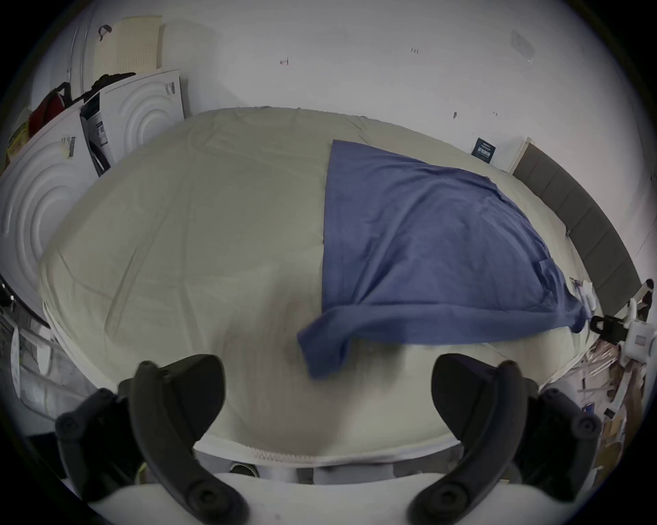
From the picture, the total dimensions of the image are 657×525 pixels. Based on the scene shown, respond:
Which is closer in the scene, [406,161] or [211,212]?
[211,212]

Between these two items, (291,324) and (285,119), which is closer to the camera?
(291,324)

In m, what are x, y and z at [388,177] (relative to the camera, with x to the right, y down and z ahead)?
(0.116, -0.167, 0.342)

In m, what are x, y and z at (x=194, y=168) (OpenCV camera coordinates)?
(-0.269, -0.190, 0.299)

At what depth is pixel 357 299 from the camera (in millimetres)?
187

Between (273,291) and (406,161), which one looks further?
(406,161)

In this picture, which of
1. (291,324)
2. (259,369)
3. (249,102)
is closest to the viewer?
(259,369)

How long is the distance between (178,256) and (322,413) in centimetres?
22.4

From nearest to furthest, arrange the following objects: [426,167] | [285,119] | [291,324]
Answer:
[291,324] → [426,167] → [285,119]

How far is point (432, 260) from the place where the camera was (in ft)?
0.766

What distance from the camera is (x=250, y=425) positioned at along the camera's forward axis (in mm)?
107

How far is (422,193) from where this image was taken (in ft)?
1.056

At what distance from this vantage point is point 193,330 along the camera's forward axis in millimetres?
145

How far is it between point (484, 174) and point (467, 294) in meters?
0.698

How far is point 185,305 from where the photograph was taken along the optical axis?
0.157m

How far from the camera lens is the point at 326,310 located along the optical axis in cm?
17.6

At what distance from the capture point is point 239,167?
308 mm

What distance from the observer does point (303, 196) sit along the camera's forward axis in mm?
273

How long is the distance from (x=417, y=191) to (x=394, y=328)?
0.268 meters

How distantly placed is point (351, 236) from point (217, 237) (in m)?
0.165

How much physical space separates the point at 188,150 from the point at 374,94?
0.932m

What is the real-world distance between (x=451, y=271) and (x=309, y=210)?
0.210 m

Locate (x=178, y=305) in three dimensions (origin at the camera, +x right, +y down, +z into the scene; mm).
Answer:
(-151, 42, 155)
